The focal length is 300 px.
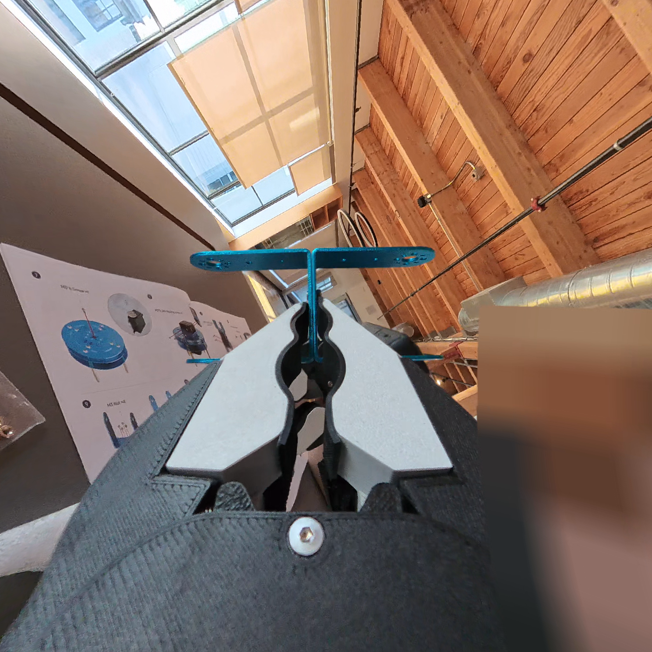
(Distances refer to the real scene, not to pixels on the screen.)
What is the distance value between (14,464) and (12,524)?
0.024 m

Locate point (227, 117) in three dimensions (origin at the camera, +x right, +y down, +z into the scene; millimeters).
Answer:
(-1250, -2629, 3755)

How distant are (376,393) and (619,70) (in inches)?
110.43

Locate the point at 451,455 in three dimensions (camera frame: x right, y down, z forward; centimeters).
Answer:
(2.8, 2.9, 6.7)

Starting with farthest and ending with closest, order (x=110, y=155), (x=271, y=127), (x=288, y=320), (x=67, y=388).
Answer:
(x=271, y=127) > (x=110, y=155) > (x=67, y=388) > (x=288, y=320)

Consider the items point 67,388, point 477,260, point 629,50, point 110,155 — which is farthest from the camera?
point 477,260

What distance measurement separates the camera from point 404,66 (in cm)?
354.0

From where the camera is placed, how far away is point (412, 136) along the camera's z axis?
3.845 m

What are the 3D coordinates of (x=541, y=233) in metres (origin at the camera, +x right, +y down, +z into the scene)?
(1.753, -0.753, 2.501)

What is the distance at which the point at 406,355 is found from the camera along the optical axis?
0.751 ft

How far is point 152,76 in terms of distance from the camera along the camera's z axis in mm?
3142

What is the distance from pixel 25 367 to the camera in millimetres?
147

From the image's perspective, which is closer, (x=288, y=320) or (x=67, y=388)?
(x=288, y=320)

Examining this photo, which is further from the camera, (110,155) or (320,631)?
(110,155)

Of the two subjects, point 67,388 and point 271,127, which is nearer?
point 67,388

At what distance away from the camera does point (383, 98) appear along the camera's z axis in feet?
12.785

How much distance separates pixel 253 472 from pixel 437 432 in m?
0.045

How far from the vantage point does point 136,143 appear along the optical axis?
492 mm

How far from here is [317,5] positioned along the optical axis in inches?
122.39

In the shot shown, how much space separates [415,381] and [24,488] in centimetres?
17.0

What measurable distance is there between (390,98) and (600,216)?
2.909 m

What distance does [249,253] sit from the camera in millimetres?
138

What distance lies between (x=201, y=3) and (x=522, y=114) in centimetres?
307.6
